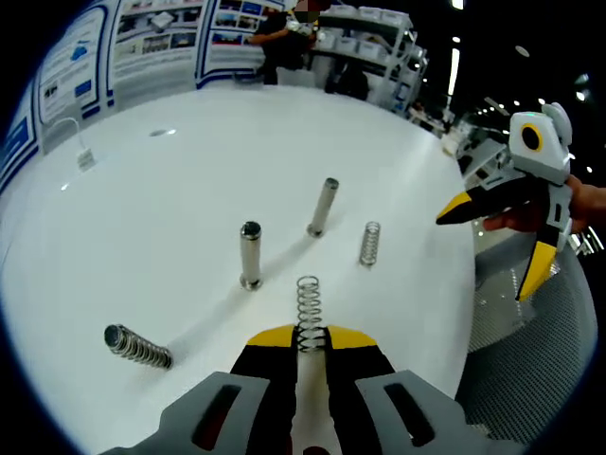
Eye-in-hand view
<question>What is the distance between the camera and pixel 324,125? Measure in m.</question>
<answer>Around 0.467 meters</answer>
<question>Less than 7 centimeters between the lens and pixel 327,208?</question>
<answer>No</answer>
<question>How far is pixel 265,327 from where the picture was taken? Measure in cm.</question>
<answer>Around 12.2 centimeters</answer>
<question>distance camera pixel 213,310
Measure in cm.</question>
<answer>Around 12.1 centimeters</answer>
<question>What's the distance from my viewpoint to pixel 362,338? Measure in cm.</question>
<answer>Around 8.4 centimeters</answer>
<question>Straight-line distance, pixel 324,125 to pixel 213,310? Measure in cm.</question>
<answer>Around 49.1 centimeters</answer>
